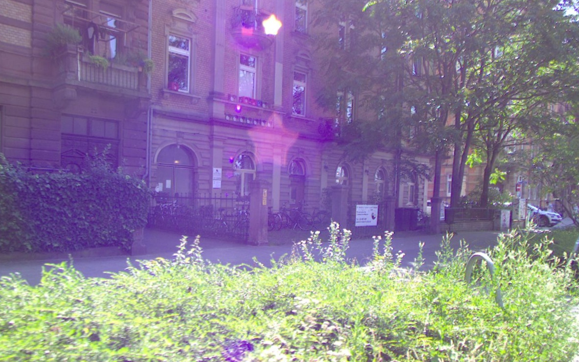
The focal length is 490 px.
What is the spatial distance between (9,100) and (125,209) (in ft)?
22.2

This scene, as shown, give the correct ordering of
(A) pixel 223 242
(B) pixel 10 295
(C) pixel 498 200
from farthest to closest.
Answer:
(C) pixel 498 200
(A) pixel 223 242
(B) pixel 10 295

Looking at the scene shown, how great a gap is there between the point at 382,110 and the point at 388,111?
2.86 m

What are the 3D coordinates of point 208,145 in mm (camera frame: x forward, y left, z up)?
(19471, 3267, 1381)

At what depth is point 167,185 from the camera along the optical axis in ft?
60.5

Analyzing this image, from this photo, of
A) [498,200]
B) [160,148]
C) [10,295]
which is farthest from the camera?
[498,200]

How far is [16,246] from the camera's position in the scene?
8.43 m

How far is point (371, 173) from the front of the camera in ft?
93.3

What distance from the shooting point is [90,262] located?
28.4ft

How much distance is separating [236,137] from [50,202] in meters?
12.1

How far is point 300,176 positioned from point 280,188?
2.01 metres

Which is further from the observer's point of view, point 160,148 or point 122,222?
point 160,148

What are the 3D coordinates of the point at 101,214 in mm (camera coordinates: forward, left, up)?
(9656, 3888, -667)

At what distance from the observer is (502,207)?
85.7 ft

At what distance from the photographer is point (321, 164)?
2499 cm

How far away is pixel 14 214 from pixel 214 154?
453 inches

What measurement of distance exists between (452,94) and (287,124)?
317 inches

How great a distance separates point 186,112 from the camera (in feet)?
60.9

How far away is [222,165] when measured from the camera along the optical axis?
19.8m

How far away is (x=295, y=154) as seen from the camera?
23585 mm

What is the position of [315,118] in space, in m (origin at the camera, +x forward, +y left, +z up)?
(24.48, -1.24, 2.96)

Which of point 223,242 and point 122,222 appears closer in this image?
point 122,222

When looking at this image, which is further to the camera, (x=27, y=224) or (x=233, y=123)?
(x=233, y=123)
